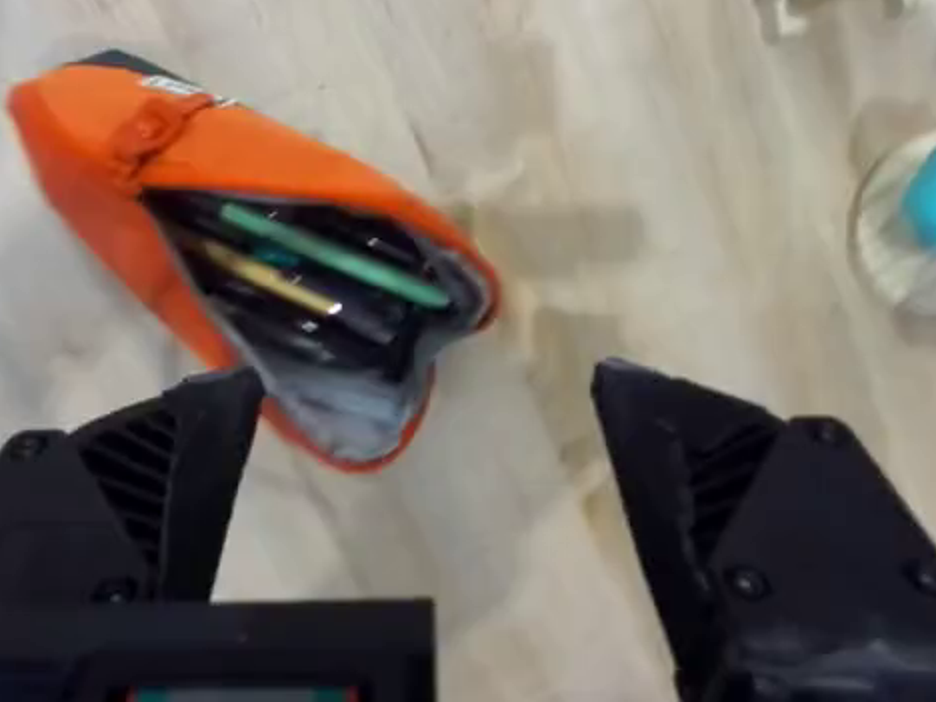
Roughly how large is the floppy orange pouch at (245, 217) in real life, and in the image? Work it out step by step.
Physical size ≈ 21.7 cm
Endpoints: (76, 62), (431, 386)
Size in the image = √((431 − 76)² + (386 − 62)²) = 481 px
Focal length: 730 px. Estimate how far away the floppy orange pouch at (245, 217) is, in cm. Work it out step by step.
Distance from the camera = focal length × physical size ÷ size in the image = 730 × 21.7 ÷ 481 = 32.9 cm
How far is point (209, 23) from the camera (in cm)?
35.5
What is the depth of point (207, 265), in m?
0.347
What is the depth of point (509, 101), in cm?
37.5
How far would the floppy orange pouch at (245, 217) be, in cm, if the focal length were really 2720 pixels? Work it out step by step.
Distance from the camera = focal length × physical size ÷ size in the image = 2720 × 21.7 ÷ 481 = 122.7 cm
